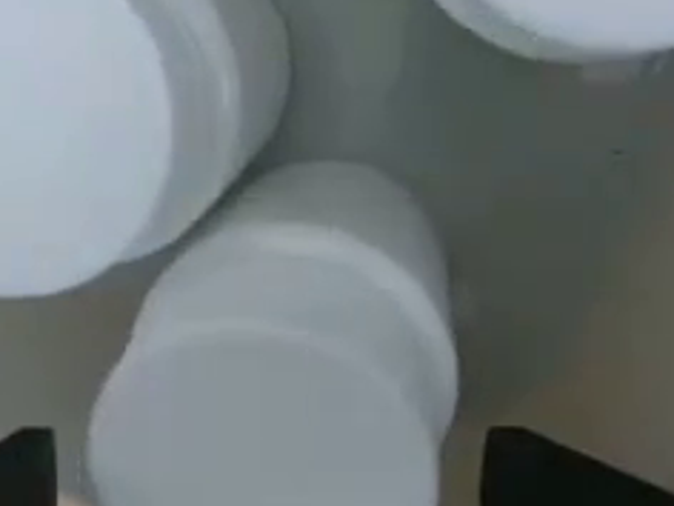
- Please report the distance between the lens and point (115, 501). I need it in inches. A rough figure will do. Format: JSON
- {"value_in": 4}
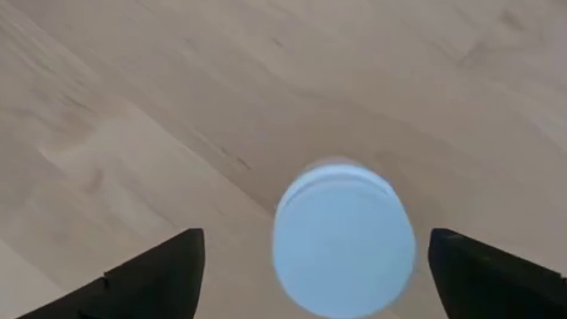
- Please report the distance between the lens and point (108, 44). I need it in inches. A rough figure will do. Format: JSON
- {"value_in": 7}
